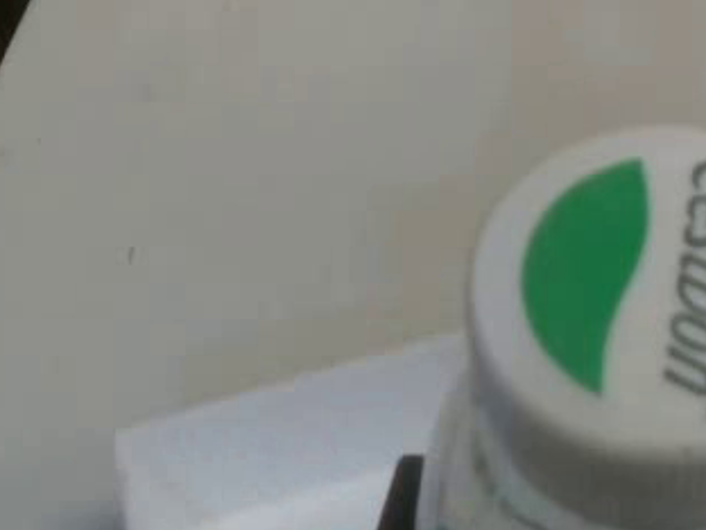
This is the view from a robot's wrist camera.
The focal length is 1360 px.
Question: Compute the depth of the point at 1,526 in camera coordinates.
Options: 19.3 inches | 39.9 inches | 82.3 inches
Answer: 19.3 inches

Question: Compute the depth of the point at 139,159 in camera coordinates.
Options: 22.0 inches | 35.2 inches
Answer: 22.0 inches

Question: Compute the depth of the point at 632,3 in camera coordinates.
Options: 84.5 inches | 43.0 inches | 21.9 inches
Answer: 21.9 inches

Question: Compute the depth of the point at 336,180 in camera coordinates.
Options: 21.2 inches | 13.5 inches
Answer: 21.2 inches

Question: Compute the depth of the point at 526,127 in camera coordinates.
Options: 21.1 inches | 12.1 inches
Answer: 21.1 inches

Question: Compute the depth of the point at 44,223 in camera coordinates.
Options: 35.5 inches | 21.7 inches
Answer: 21.7 inches

